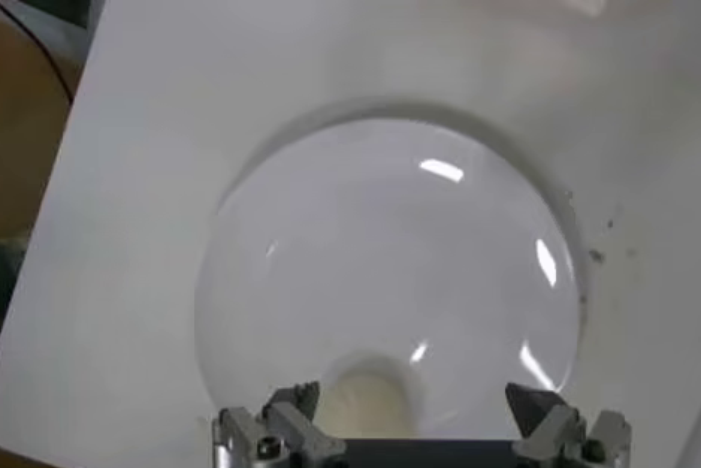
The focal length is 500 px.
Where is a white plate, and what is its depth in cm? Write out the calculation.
Pixel: (387, 262)
Endpoints: (208, 247), (579, 302)
Size in the image = sqrt((579 - 208)^2 + (302 - 247)^2) = 375 px
Real size: about 30.0 cm
Depth = focal length * real size / size in the image = 500 * 30.0 / 375 = 40.0 cm
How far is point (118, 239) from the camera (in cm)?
40.2
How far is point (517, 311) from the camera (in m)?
0.414
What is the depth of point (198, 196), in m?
0.401
